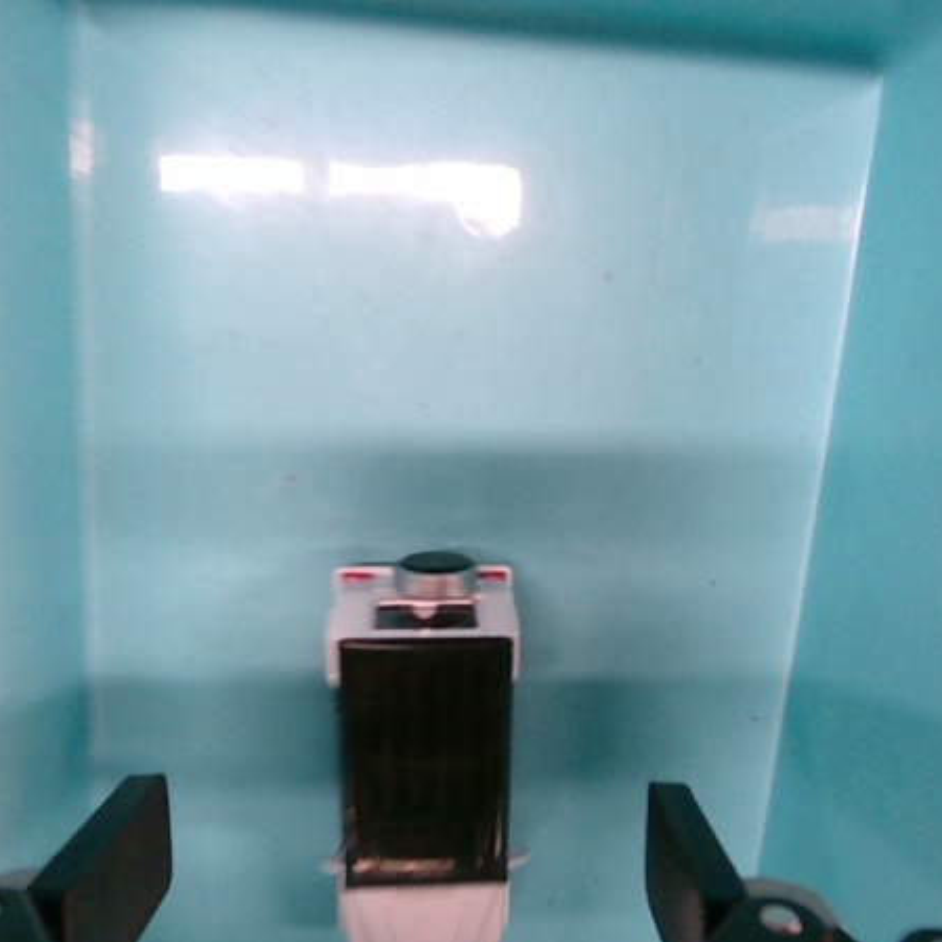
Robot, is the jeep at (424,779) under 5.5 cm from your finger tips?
Yes
